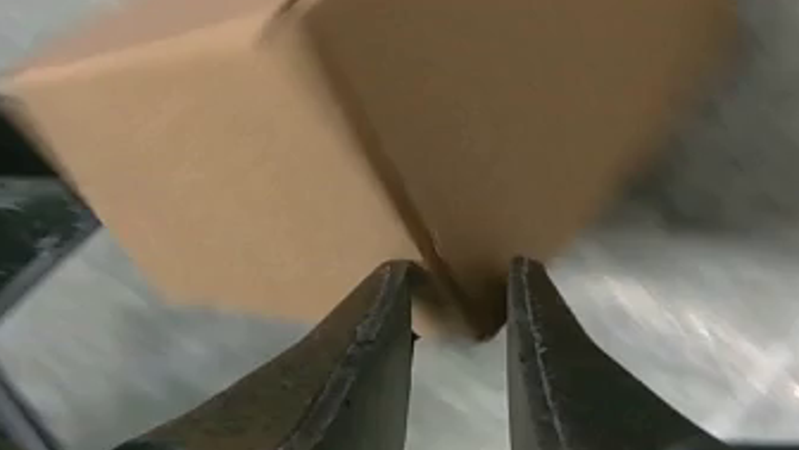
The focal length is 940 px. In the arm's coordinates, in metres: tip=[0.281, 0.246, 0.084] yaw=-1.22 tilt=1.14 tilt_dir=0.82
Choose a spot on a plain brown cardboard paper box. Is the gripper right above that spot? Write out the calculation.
Plain brown cardboard paper box: pixel (457, 41)
Spot straight below the gripper: (455, 282)
Gap right in the image ≈ 0.008 m
Gap up in the image ≈ 0.037 m
Image right, in the arm's axes = (cos(yaw), sin(yaw)) = (cos(-1.22), sin(-1.22)) = (0.344, -0.939)
Image up, in the arm's axes = (-sin(yaw), cos(yaw)) = (0.939, 0.344)
Move = gap right · image right + gap up · image up = 0.008 · (0.344, -0.939) + 0.037 · (0.939, 0.344) = (0.037, 0.005) m
Goal = tip + move = (0.281, 0.246) + (0.037, 0.005) = (0.318, 0.251) m
Distance to move = √(0.037² + 0.005²) = 0.037 m
Lined up (within 0.02 m)? 0.037 ≥ 0.02, so no
